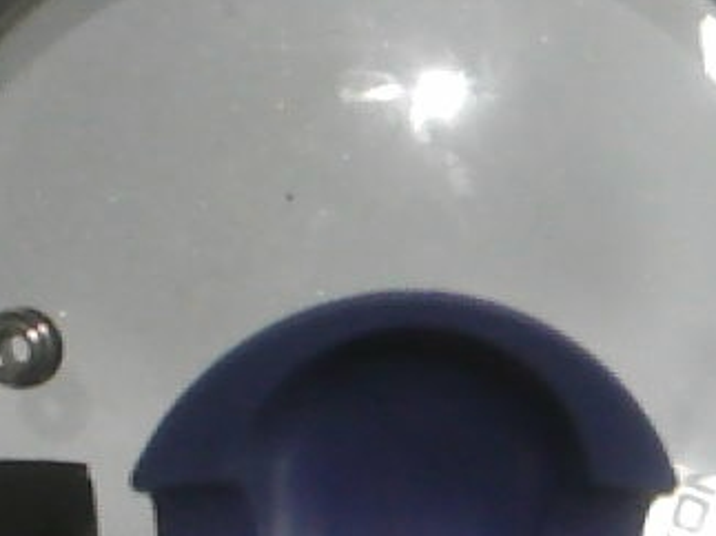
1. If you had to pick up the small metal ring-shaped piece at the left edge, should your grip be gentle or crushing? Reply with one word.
Gentle
2. Determine the distance from the spot at column 393, row 5 to the spot at column 573, row 85. Measure in cm. Roughly is fine. Don't use digits.
Three centimetres
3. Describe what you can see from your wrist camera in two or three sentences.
A large dark blue or purple piece with a curved, arched top fills the lower middle of the view, in front of a shiny pale grey surface with a bright light reflection near the top. At the left edge there is a small round metal piece with a hole in it, and a black shape sits in the lower left corner. Part of some lettering shows at the lower right.
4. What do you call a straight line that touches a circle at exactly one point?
A tangent
5. Where along the depth axis is the point at pixel column 417, row 147, counting from the camera in cm? Roughly is fine. Don't use digits.
Seventeen centimetres
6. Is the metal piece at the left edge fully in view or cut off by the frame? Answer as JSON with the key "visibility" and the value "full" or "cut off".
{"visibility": "cut off"}
